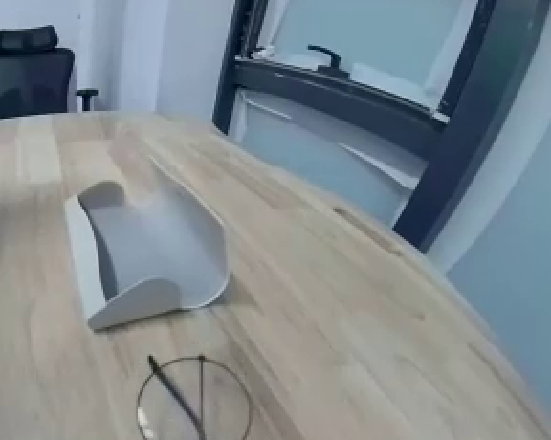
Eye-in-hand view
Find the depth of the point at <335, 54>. Roughly 88cm
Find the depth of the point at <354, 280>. Roughly 29cm
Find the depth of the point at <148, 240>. Roughly 24cm
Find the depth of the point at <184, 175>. Roughly 41cm
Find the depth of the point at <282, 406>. Roughly 14cm
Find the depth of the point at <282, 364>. Roughly 17cm
